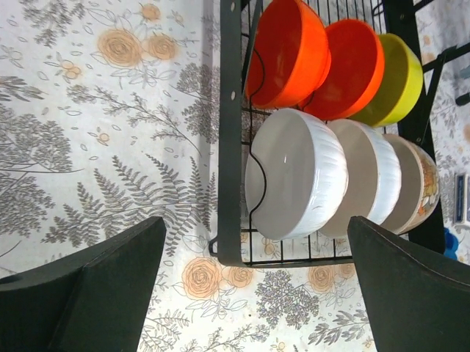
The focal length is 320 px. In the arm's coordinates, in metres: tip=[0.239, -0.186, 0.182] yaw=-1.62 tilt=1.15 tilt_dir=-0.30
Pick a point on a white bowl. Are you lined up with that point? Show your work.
White bowl: at (297, 150)
Going straight down, the gripper lands at: (168, 233)
Error right in the image ≈ 0.074 m
Error up in the image ≈ 0.065 m
Image right, in the arm's axes = (cos(yaw), sin(yaw)) = (cos(-1.62), sin(-1.62)) = (-0.049, -0.999)
Image up, in the arm's axes = (-sin(yaw), cos(yaw)) = (0.999, -0.049)
Move = error right × image right + error up × image up = 0.074 × (-0.049, -0.999) + 0.065 × (0.999, -0.049) = (0.061, -0.077) m
Goal = tip + move = (0.239, -0.186) + (0.061, -0.077) = (0.300, -0.263) m
Distance to move = √(0.061² + (-0.077)²) = 0.098 m
Lined up (within 0.02 m)? 0.098 ≥ 0.02, so no
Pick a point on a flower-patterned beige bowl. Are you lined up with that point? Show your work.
Flower-patterned beige bowl: at (418, 199)
Going straight down, the gripper lands at: (168, 233)
Error right in the image ≈ 0.207 m
Error up in the image ≈ 0.032 m
Image right, in the arm's axes = (cos(yaw), sin(yaw)) = (cos(-1.62), sin(-1.62)) = (-0.049, -0.999)
Image up, in the arm's axes = (-sin(yaw), cos(yaw)) = (0.999, -0.049)
Move = error right × image right + error up × image up = 0.207 × (-0.049, -0.999) + 0.032 × (0.999, -0.049) = (0.022, -0.208) m
Goal = tip + move = (0.239, -0.186) + (0.022, -0.208) = (0.261, -0.394) m
Distance to move = √(0.022² + (-0.208)²) = 0.209 m
Lined up (within 0.02 m)? 0.209 ≥ 0.02, so no
